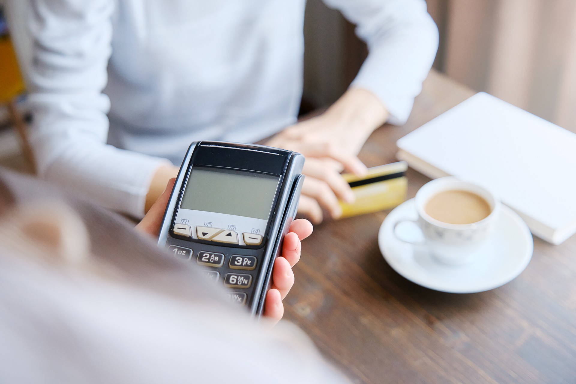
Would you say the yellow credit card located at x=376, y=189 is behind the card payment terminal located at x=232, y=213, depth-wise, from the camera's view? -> yes
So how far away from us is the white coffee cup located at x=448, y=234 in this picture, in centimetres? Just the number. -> 62.2
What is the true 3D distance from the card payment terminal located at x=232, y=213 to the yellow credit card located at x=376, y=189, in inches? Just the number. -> 10.5
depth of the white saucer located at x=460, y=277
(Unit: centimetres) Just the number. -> 63.2
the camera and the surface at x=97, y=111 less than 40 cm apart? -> no
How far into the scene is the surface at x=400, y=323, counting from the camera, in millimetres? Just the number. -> 600
